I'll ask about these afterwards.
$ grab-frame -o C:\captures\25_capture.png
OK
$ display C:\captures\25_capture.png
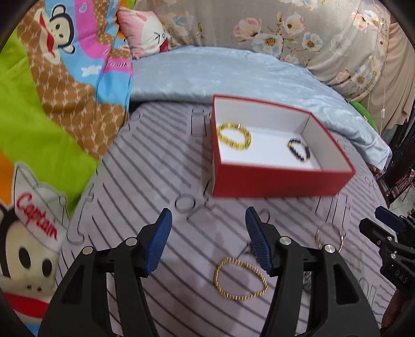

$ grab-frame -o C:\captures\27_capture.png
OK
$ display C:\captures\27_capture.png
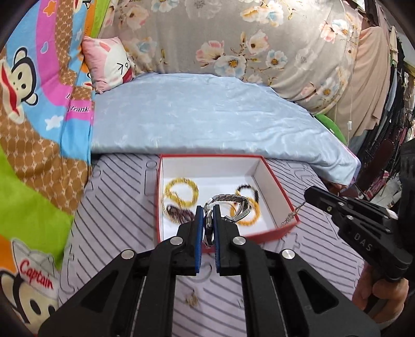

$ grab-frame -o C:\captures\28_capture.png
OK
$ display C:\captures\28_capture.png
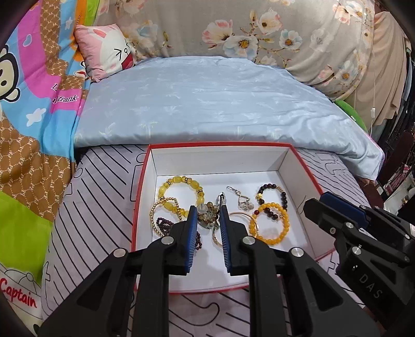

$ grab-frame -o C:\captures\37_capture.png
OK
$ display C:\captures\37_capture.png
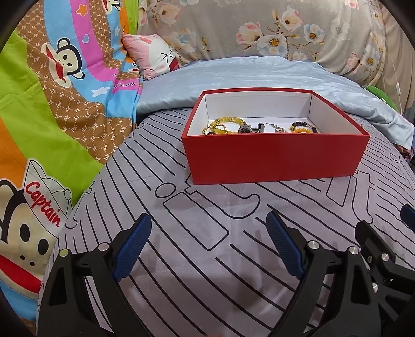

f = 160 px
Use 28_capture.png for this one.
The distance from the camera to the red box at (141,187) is 16.7 cm.
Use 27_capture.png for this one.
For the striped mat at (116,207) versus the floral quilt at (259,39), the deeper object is the floral quilt.
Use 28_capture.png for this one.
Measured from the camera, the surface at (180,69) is 63.8 cm away.
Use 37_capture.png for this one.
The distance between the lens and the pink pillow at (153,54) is 69.7 cm.
